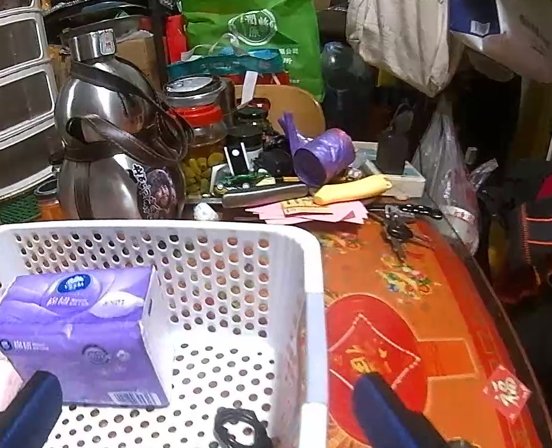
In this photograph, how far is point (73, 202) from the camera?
1.110 ft

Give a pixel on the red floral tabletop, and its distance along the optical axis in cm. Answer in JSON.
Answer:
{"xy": [410, 280], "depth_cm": 39.3}

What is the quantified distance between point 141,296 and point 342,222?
344 millimetres

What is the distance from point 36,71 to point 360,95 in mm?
843

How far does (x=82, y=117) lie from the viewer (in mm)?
306

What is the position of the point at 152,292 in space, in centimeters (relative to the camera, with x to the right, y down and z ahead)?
(-8.2, 4.5, 21.7)

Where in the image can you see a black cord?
[242,435]

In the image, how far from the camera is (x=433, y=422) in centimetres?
23.9

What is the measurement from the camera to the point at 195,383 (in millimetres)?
256

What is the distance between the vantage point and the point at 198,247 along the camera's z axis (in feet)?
0.854

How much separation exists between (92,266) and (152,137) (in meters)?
0.142

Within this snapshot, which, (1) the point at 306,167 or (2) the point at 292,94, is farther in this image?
(2) the point at 292,94

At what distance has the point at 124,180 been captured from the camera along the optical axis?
341 millimetres

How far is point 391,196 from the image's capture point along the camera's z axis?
560 millimetres

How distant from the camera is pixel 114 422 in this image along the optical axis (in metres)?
0.215

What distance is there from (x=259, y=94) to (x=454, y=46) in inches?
20.81

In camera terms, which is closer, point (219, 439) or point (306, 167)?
point (219, 439)

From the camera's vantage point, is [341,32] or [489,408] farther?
[341,32]

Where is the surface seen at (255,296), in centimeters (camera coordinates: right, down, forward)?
(-1.6, 5.8, 27.5)
